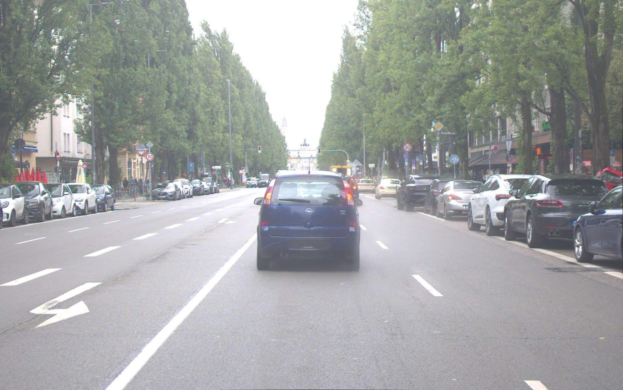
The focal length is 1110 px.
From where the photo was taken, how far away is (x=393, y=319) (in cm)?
1193

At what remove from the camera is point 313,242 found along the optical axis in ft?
55.5

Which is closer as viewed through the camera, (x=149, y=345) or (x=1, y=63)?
(x=149, y=345)

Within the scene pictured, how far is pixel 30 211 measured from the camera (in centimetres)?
4111

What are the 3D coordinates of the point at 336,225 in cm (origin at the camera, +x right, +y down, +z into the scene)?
(42, 53, 1703)

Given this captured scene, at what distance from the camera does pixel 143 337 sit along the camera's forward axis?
34.2ft

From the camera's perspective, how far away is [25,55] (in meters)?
58.0

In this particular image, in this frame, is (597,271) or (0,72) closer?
(597,271)

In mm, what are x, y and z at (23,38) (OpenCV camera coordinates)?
(-14639, -7770, 56982)

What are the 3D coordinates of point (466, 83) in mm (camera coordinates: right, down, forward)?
(7610, -5169, 53920)

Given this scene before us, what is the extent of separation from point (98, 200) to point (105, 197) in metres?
2.31

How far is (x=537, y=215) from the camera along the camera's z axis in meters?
23.8

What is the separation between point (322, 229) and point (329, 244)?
0.26 metres

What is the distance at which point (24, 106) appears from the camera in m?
58.1

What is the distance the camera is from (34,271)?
18.3 meters

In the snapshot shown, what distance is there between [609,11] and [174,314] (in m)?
25.0

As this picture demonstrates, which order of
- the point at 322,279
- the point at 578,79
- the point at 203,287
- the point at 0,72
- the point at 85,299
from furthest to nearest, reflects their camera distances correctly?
1. the point at 0,72
2. the point at 578,79
3. the point at 322,279
4. the point at 203,287
5. the point at 85,299

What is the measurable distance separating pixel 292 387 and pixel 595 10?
109 feet

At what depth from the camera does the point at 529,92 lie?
47.3 meters

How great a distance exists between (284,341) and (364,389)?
248 cm

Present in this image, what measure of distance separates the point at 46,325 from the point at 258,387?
12.7 feet

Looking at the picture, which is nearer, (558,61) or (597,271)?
(597,271)

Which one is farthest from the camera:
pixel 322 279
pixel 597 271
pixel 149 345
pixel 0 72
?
pixel 0 72
